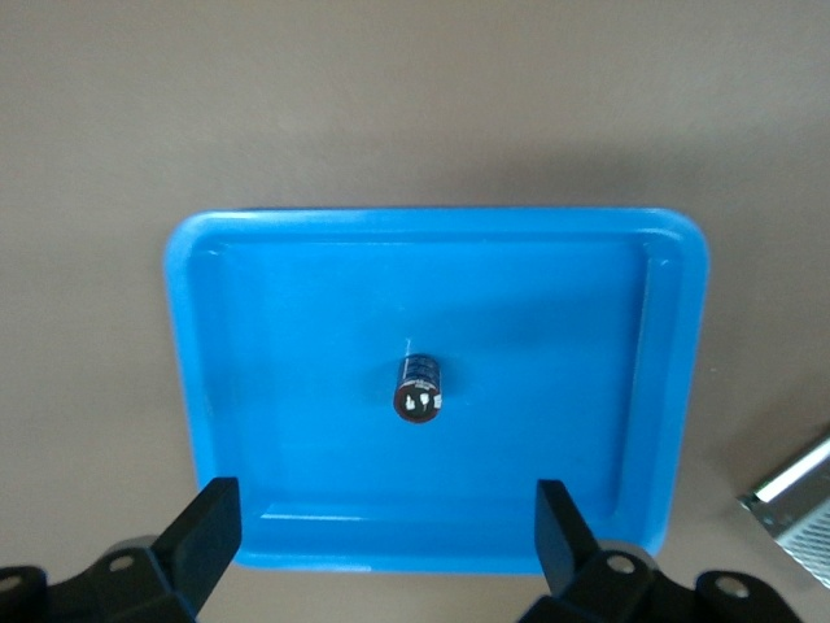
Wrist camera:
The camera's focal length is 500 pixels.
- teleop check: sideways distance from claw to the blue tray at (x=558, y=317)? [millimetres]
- 105 mm right, roughly.
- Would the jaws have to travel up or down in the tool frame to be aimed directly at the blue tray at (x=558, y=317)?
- You'd move up.
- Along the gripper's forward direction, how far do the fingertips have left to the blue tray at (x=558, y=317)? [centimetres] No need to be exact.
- Estimated 18 cm.
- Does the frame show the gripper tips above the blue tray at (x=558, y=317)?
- No.
